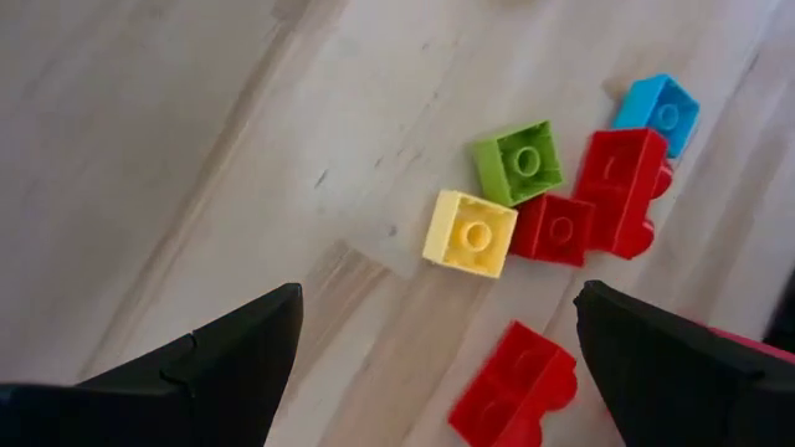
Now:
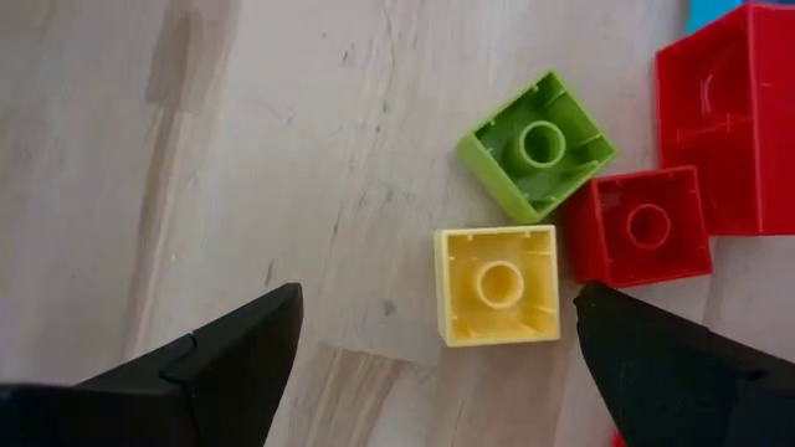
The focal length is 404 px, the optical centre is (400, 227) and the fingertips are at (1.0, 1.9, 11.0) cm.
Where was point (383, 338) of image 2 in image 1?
[381, 250]
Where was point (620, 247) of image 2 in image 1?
[543, 236]
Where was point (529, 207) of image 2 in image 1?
[508, 196]
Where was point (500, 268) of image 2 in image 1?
[480, 227]
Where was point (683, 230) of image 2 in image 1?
[577, 238]
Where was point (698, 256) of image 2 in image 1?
[578, 256]
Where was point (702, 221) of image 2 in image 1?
[587, 236]
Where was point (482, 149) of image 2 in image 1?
[497, 152]
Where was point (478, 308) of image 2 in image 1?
[458, 246]
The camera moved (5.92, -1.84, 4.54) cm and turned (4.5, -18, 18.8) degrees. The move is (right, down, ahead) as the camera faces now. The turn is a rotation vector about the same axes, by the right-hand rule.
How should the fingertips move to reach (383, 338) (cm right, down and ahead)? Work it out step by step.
Same point in image 1: (381, 250)
Lens distortion: small
Corrected for the turn = (381, 250) rotated by (-4.5, 18, -18.8) degrees = (523, 267)
Disparity in x = 523 - 383 = 140 px
Pixels from centre = 523 - 400 = 123 px
Depth = (focal length * move right - pixels from centre * move ahead) / disparity = (404 * 5.92 - 123 * 4.54) / 140 = (2391.68 - 558.42) / 140 = 1833.26 / 140 = 13.1 cm
Right of the camera = (x - centre x) * depth / focal length = (383 - 400) * 13.1 / 404 = -0.6 cm
Down from the camera = (y - centre y) * depth / focal length = (338 - 227) * 13.1 / 404 = 3.6 cm
From the fingertips = (right, down, depth) - fingertips = (-0.6, 3.6, 13.1) - (1.0, 1.9, 11.0) = (-1.6, 1.7, 2.1) cm
Would the fingertips close on that exact spot? no
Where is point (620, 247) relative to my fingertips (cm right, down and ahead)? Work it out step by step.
Same point in image 1: (543, 236)
Lens distortion: small
Corrected for the turn = (543, 236) rotated by (-4.5, 18, -18.8) degrees = (707, 193)
Disparity in x = 707 - 620 = 87 px
Pixels from centre = 707 - 400 = 307 px
Depth = (focal length * move right - pixels from centre * move ahead) / disparity = (404 * 5.92 - 307 * 4.54) / 87 = (2391.68 - 1393.78) / 87 = 997.9 / 87 = 11.5 cm
Right of the camera = (x - centre x) * depth / focal length = (620 - 400) * 11.5 / 404 = 6.3 cm
Down from the camera = (y - centre y) * depth / focal length = (247 - 227) * 11.5 / 404 = 0.6 cm
From the fingertips = (right, down, depth) - fingertips = (6.3, 0.6, 11.5) - (1.0, 1.9, 11.0) = (5.3, -1.3, 0.5) cm
Would the fingertips close on that exact spot? no
